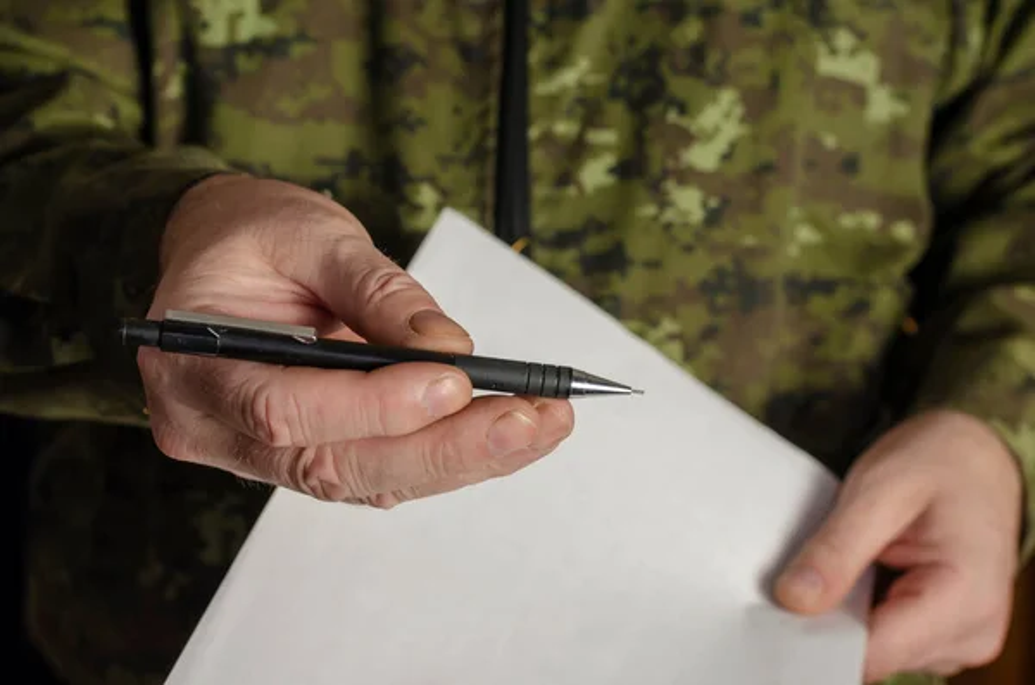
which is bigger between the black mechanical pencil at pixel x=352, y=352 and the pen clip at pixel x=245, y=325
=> The black mechanical pencil
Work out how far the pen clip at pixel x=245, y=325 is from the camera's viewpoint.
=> Approx. 35.0 centimetres
